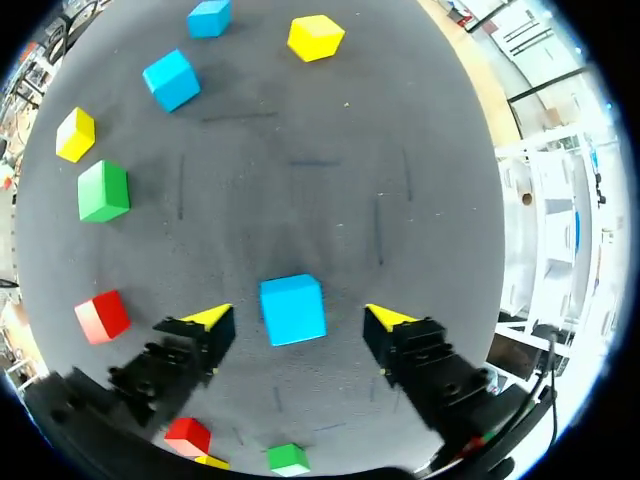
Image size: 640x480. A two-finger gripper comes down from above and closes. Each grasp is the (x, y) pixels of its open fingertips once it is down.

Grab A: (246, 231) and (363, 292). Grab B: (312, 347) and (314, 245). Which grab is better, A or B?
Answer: B

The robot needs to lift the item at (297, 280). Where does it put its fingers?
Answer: [[246, 308], [333, 294]]

